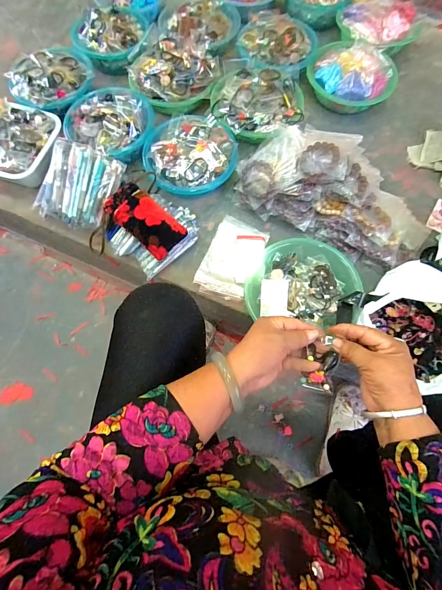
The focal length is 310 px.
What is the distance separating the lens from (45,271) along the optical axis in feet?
3.002

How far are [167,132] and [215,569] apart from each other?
31.92 inches

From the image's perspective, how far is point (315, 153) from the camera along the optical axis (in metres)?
0.665

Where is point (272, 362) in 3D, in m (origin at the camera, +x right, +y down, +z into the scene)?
(0.061, 0.079, 0.361)

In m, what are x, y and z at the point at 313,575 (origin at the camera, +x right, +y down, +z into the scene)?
(0.065, 0.196, 0.214)

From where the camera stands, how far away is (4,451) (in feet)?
2.532

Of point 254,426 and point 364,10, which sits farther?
point 364,10

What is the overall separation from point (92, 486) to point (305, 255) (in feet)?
1.891

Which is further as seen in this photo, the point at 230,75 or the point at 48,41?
the point at 48,41

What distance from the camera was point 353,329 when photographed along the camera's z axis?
1.215ft

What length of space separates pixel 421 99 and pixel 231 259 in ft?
2.500

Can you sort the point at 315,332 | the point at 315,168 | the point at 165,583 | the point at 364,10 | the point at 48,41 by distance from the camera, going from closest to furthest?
1. the point at 165,583
2. the point at 315,332
3. the point at 315,168
4. the point at 364,10
5. the point at 48,41

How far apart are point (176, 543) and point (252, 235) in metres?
0.623

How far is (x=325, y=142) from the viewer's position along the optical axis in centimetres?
66.9

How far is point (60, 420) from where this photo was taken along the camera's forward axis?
803 mm

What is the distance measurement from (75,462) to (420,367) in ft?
2.002

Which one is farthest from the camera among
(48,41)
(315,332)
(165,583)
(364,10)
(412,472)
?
(48,41)

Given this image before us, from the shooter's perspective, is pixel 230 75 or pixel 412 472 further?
pixel 230 75

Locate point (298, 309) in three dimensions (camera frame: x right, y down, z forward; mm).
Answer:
(159, 30, 628)

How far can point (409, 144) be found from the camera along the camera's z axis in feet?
2.771

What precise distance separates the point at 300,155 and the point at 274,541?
0.684m

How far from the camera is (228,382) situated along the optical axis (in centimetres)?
34.5

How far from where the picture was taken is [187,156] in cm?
71.9
